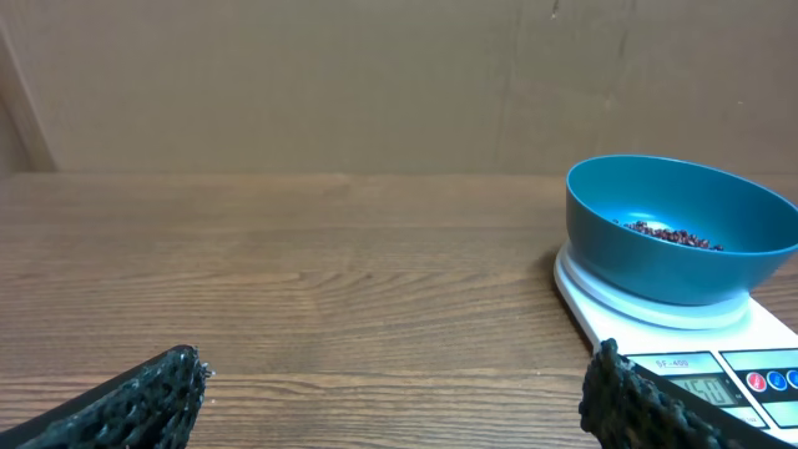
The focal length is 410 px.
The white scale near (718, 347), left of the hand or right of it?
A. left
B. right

B

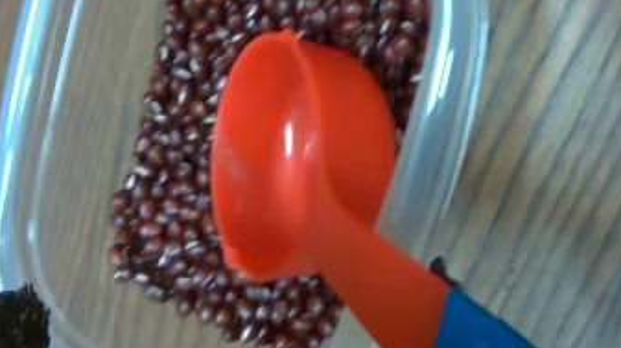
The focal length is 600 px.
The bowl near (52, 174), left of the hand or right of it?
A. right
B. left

B

